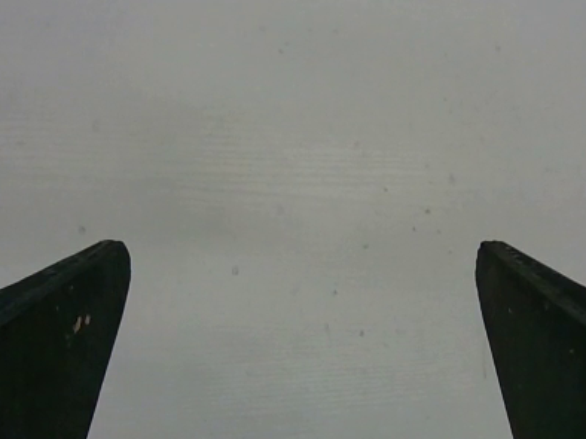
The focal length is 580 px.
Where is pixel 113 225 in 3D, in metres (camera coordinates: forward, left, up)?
(0.339, 0.104, -0.003)

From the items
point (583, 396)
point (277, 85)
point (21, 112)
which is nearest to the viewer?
point (583, 396)

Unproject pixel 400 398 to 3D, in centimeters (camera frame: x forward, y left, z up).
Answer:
(36.9, -6.8, -11.3)

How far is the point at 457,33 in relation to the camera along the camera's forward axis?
15.58 inches

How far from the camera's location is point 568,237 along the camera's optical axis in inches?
15.87

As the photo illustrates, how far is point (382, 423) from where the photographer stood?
365mm

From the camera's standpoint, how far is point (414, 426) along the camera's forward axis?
36.9 cm

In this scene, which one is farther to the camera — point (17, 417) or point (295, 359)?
point (295, 359)

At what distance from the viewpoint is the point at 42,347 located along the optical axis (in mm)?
108

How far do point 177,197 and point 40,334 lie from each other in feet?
0.800

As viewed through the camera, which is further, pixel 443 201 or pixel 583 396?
pixel 443 201

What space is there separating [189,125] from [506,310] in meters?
0.264

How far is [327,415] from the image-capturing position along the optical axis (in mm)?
358

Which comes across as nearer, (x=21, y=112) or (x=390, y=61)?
(x=21, y=112)

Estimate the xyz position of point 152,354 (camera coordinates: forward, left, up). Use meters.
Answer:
(0.339, 0.081, -0.077)

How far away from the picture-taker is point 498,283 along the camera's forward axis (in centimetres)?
13.0

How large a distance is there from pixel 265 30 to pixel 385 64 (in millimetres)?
84

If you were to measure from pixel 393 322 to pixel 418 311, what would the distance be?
0.062ft

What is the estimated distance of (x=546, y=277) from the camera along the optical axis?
0.356 ft

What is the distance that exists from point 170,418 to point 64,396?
237mm

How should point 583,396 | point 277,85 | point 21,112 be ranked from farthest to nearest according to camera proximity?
point 277,85
point 21,112
point 583,396

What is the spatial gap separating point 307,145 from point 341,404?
0.535ft

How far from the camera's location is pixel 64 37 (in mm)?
340
